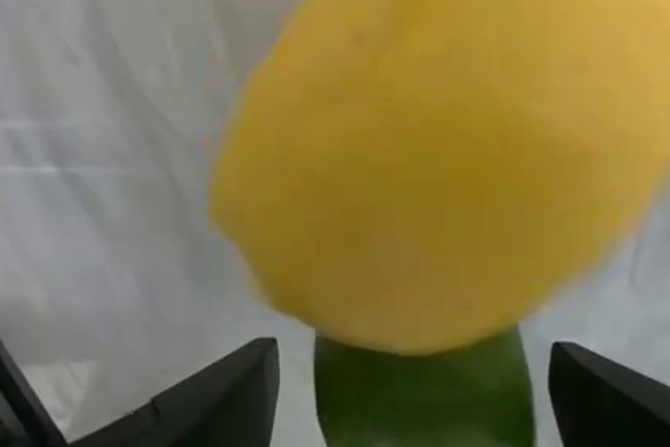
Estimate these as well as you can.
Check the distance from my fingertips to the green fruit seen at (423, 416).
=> 18 millimeters
